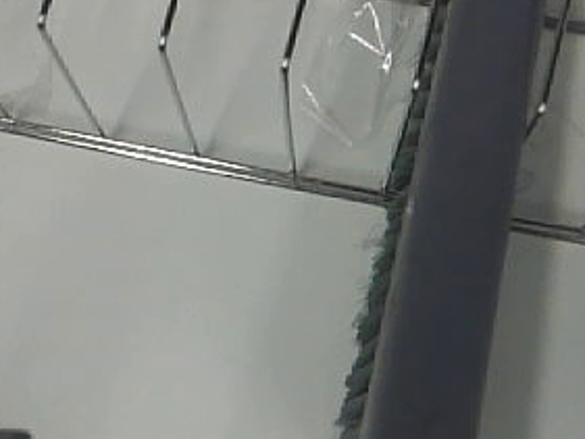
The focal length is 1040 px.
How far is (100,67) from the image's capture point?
0.41 metres

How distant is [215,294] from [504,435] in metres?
0.12

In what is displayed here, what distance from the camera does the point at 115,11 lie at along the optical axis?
409 millimetres

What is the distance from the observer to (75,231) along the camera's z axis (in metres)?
0.39

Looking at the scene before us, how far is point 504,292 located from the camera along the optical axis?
0.38 m

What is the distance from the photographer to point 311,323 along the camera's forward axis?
0.38 metres

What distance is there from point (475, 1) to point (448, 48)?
0.052 ft

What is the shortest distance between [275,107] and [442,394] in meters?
0.17

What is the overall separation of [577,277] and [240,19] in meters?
0.16

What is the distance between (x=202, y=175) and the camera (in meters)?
0.40

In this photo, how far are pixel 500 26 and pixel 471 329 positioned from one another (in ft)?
0.30

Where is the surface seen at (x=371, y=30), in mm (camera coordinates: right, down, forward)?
(31, -73, 404)

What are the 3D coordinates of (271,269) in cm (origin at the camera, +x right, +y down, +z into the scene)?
(-0.8, 1.9, 38.7)

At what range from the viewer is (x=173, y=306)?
38.6cm

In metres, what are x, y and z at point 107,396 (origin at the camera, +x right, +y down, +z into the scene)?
(-0.067, 0.064, 0.380)

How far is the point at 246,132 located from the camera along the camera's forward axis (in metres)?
0.40

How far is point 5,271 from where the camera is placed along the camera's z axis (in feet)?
1.28

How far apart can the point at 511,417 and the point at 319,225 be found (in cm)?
9.9
